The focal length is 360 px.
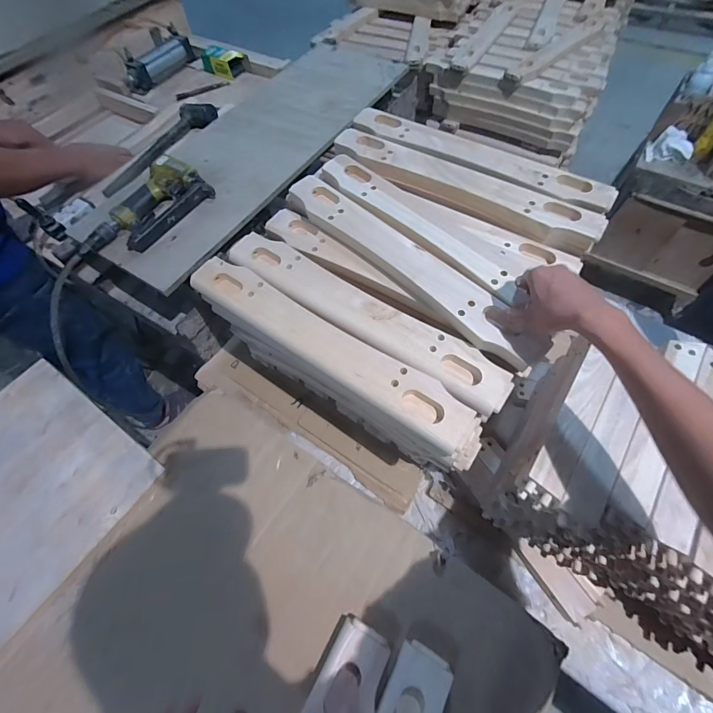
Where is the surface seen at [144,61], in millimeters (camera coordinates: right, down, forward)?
(-679, -943, 1155)

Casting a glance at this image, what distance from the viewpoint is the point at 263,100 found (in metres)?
0.886

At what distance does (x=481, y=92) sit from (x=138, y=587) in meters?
1.605

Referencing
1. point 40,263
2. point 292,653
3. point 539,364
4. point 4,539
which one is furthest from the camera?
point 40,263

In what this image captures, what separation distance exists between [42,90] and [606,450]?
167.1cm

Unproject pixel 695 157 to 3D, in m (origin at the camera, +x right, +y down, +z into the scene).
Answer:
(1.186, -0.696, 1.263)

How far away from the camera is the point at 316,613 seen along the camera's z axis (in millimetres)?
492

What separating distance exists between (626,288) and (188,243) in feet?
6.425

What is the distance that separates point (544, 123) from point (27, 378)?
1.560 m

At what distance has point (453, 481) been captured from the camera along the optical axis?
25.73 inches

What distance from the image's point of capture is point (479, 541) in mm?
609

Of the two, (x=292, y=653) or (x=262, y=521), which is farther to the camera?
(x=262, y=521)

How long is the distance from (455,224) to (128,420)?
1573 mm

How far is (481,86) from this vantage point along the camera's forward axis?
122.3 centimetres

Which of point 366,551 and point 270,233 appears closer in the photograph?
point 366,551

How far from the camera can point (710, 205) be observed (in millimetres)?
1270

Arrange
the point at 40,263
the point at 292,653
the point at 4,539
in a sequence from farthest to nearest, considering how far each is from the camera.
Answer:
the point at 40,263 → the point at 4,539 → the point at 292,653

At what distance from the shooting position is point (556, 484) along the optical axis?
439 millimetres

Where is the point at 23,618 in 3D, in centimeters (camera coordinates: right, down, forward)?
(-45.8, 36.0, 49.6)

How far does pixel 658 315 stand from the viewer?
5.583 ft

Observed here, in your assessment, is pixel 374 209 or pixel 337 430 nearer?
pixel 374 209

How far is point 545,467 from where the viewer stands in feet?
1.469

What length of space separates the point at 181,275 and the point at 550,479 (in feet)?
2.087
